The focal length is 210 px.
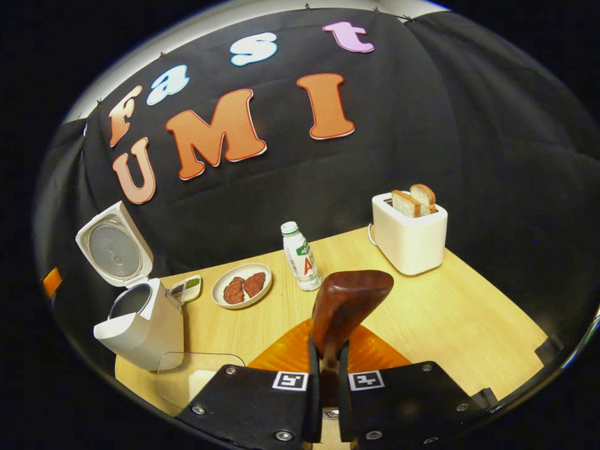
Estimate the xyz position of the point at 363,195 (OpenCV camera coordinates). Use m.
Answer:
(0.229, -0.124, 0.695)

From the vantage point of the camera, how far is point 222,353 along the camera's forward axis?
335 millimetres

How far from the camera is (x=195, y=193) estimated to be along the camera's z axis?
0.69 metres

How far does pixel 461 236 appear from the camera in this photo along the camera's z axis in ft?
2.27

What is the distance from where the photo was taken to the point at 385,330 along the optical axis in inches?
11.80

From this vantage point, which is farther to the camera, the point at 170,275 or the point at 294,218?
the point at 170,275

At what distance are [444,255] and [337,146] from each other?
1.691ft

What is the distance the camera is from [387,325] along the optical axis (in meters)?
0.31

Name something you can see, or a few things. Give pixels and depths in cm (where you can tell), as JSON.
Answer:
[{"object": "small dish", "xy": [187, 289], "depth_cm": 62.3}, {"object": "meat plate", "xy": [242, 285], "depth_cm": 56.8}, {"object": "bottle", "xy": [300, 257], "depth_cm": 44.0}, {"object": "toaster", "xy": [410, 234], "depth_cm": 35.5}, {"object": "wooden spoon", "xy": [344, 306], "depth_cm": 7.5}, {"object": "clear container", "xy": [190, 378]}]

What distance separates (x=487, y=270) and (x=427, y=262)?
52.4 centimetres

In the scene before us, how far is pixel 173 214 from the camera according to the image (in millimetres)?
725

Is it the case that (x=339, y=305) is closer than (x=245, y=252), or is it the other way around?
(x=339, y=305)

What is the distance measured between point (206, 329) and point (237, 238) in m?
0.43

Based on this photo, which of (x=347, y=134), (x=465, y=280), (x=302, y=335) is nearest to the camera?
(x=302, y=335)

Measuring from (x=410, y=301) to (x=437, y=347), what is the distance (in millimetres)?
137

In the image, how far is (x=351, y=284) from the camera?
7.6 centimetres

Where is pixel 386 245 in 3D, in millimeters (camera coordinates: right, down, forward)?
(224, 62, 483)

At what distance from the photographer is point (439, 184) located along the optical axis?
0.66 m
